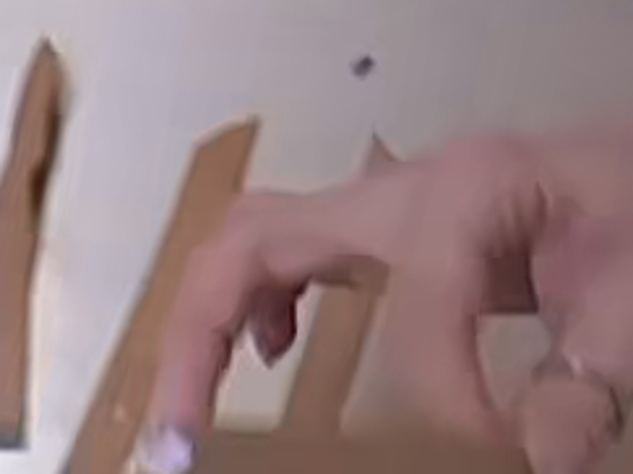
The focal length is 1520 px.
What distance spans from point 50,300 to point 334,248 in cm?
15.3

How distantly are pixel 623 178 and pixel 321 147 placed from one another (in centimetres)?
15.9

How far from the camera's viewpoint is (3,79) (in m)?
0.470

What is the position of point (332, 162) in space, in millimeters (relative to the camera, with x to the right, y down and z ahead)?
(5, -23, 474)

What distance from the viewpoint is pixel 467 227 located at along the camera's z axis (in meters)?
0.305

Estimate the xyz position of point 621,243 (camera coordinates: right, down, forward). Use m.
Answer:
(0.064, 0.001, 0.321)

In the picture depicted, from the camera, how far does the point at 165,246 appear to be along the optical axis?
0.452 meters

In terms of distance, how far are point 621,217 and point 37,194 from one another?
19.5 centimetres

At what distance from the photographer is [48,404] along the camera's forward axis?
439 millimetres

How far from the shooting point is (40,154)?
454 mm

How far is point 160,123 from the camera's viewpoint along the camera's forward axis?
47.1cm

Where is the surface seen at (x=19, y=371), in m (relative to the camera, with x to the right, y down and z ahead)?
(-0.085, 0.039, 0.436)

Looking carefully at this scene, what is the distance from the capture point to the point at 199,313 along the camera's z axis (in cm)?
30.4

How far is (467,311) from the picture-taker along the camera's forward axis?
29.4 centimetres

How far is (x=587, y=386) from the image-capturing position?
0.308 metres

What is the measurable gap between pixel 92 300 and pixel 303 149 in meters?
0.082
